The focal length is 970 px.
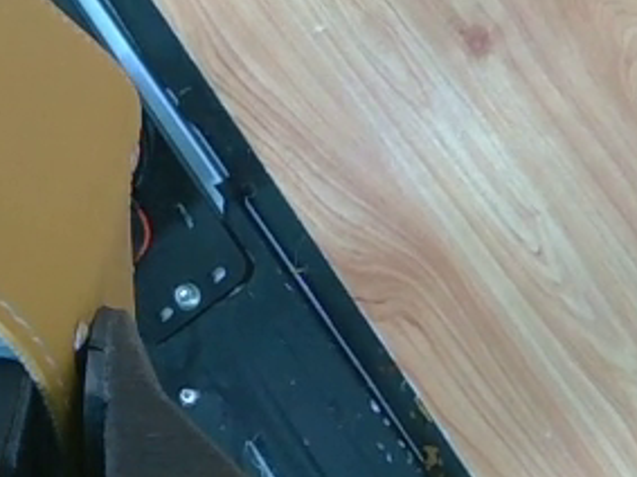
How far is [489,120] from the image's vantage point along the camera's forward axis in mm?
462

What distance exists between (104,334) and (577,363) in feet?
1.15

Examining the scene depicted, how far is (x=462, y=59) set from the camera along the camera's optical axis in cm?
46.7

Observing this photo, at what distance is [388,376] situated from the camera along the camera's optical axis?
47.1 cm

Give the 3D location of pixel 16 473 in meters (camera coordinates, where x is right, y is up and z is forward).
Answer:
(-0.027, -0.021, 0.083)

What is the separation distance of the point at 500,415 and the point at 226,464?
381mm

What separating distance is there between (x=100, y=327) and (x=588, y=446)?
355mm

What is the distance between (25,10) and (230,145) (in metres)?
0.34

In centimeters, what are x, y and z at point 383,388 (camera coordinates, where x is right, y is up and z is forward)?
(2.8, -7.0, 47.1)

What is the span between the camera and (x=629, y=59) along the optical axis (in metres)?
0.45

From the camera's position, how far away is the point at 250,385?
0.48 m

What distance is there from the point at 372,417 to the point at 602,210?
0.450 feet

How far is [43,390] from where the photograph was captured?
105 mm

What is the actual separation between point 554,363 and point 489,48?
0.14 m

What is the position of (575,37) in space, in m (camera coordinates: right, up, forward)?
(0.110, 0.089, 0.454)

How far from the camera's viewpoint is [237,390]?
0.49 m

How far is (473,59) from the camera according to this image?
46.5 cm

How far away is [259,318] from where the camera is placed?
0.49m
